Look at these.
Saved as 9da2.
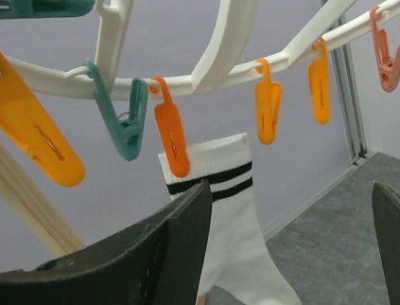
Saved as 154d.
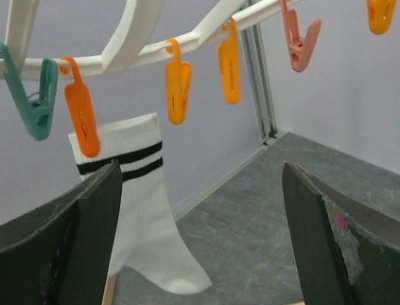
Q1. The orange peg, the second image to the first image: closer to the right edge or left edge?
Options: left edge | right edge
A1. right edge

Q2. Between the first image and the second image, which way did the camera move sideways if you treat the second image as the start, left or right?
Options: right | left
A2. left

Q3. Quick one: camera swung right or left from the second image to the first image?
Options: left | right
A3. left

